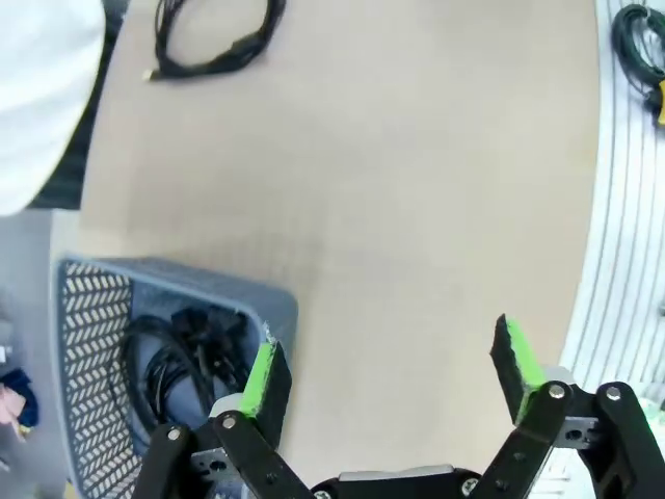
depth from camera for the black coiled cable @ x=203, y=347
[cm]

34.3

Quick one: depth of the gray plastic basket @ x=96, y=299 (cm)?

34.2

